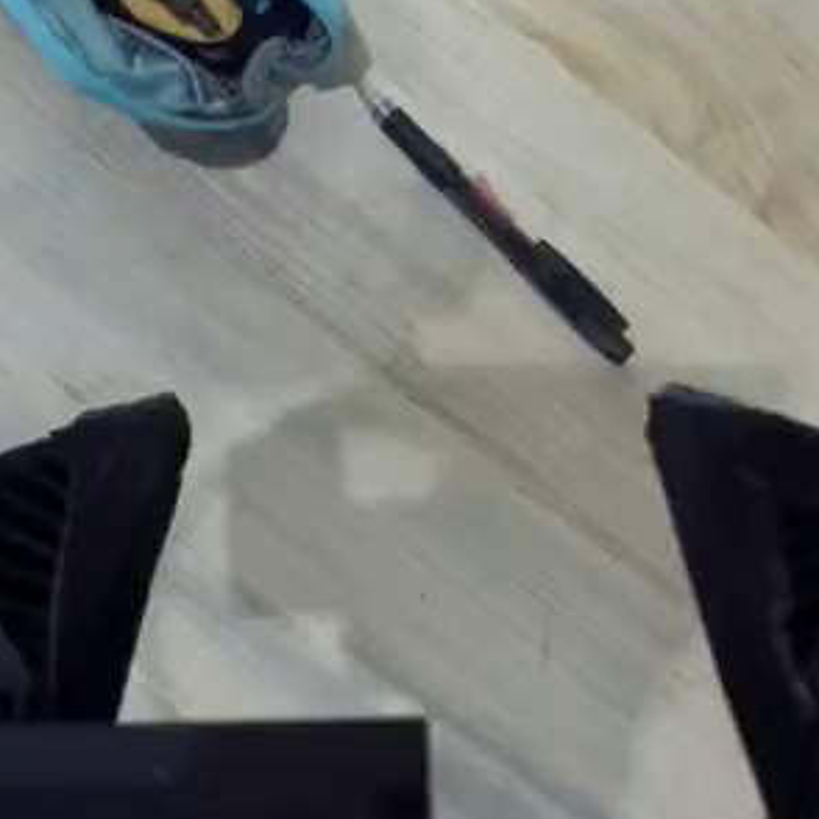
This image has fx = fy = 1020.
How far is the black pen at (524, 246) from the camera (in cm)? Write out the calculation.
Physical span: about 13.9 cm
Edges: (370, 92), (632, 354)
Apparent span = sqrt((632 - 370)^2 + (354 - 92)^2) = 371 px
Depth = focal length * physical span / apparent span = 1020 * 13.9 / 371 = 38.2 cm
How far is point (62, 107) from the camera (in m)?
0.380
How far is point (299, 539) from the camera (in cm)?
38.3
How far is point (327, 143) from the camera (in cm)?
38.4
